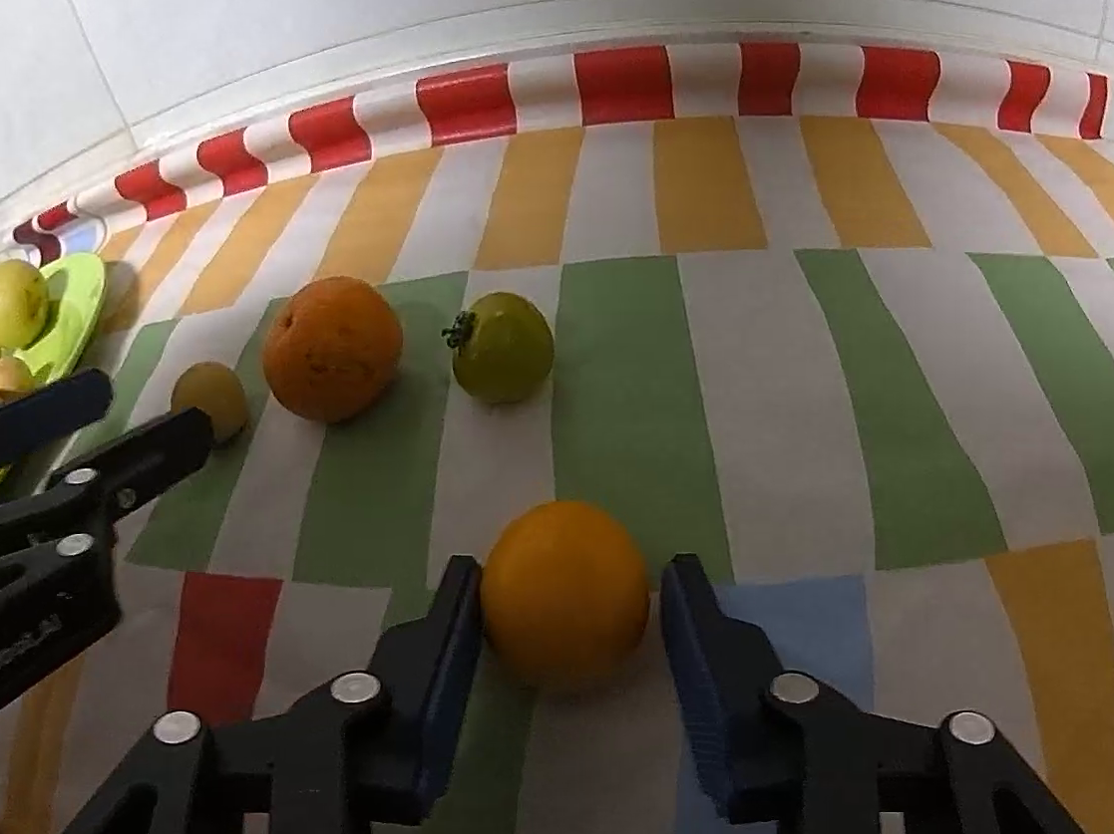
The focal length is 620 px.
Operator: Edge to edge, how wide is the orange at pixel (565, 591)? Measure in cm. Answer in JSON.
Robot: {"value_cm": 3}
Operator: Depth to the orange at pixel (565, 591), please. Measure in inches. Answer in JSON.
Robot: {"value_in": 4}
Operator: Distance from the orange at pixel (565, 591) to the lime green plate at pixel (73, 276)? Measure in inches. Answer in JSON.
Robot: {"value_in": 13}
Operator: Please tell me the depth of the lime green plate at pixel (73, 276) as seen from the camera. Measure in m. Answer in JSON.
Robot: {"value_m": 0.26}
